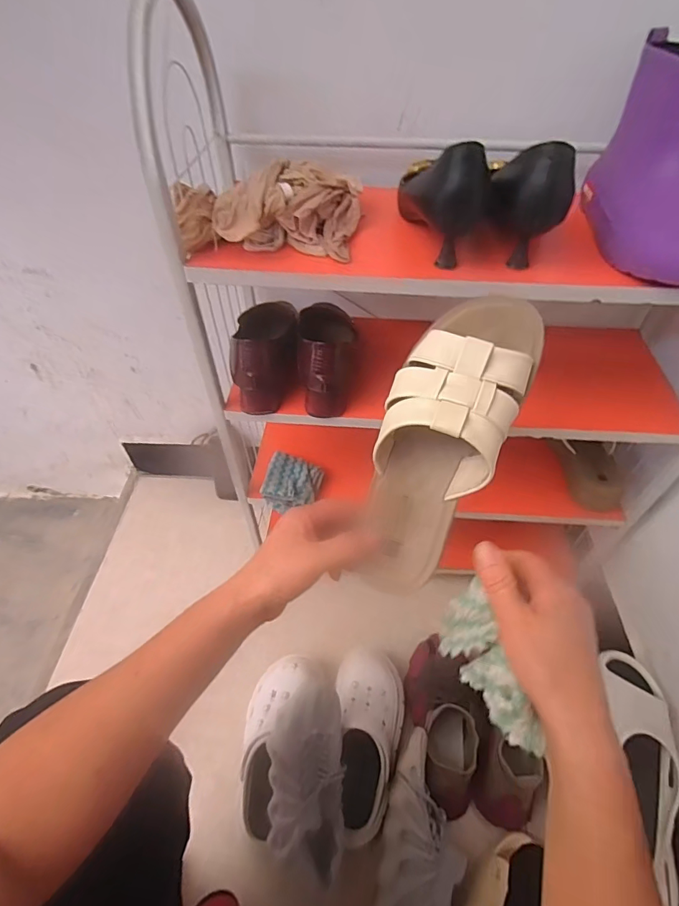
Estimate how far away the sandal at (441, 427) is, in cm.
33.4
